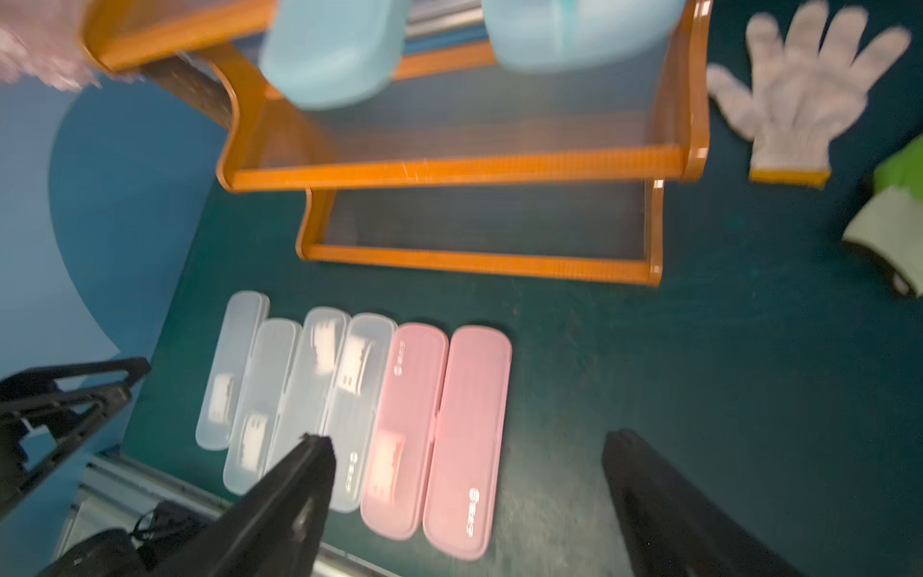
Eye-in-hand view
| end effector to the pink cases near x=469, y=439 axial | 19 centimeters |
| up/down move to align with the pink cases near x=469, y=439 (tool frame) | down 23 centimeters |
